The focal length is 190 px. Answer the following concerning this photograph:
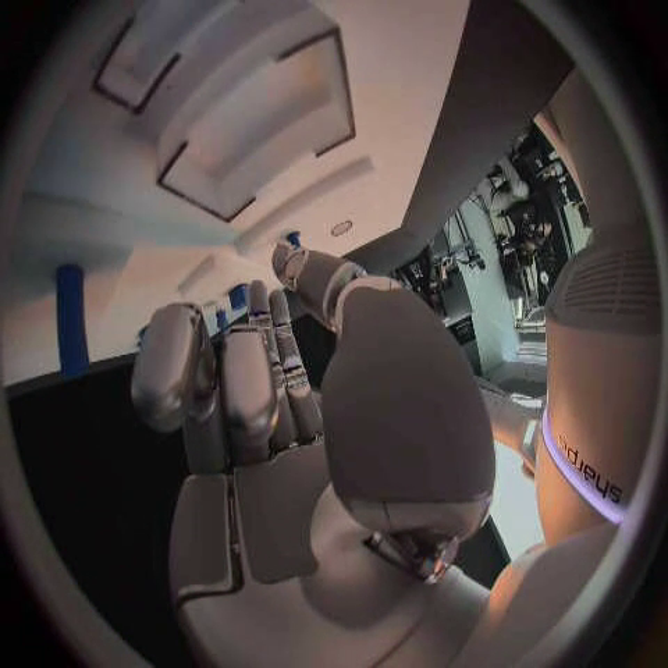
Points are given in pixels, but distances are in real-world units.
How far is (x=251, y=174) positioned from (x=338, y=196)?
7.6 cm

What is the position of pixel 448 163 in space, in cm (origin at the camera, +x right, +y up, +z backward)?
(11.3, 12.9, -12.9)

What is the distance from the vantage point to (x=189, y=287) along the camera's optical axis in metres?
0.135

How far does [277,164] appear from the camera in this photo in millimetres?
64

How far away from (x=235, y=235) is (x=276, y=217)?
0.031 meters

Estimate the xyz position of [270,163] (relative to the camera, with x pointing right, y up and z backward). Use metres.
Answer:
(-0.024, 0.055, -0.062)

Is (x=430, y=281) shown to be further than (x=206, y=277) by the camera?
Yes

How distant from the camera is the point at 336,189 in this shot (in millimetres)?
111

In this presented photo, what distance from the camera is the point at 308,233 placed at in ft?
0.501

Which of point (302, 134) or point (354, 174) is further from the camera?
point (354, 174)

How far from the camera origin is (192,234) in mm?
91

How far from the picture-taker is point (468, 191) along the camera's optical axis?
0.663ft

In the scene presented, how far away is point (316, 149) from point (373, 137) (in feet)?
0.161

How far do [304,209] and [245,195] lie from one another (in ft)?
0.179

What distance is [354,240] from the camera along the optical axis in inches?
8.93

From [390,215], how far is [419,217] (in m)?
0.084

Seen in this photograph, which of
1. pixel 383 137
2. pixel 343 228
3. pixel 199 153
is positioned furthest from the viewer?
pixel 343 228

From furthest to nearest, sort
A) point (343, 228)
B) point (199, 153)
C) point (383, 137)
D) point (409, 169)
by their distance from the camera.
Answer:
point (343, 228) → point (409, 169) → point (383, 137) → point (199, 153)

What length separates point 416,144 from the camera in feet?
0.324

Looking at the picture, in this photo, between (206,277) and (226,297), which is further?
(226,297)

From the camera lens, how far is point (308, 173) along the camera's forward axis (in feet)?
0.314

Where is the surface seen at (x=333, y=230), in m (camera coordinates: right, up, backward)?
(0.003, 0.077, -0.167)
